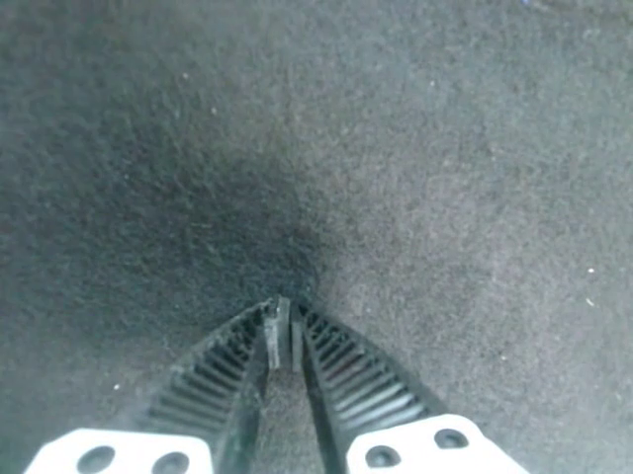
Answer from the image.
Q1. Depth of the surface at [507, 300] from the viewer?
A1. Around 116 mm

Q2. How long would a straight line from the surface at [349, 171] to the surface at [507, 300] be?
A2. Around 53 mm

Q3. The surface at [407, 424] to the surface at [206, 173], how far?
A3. Around 73 mm

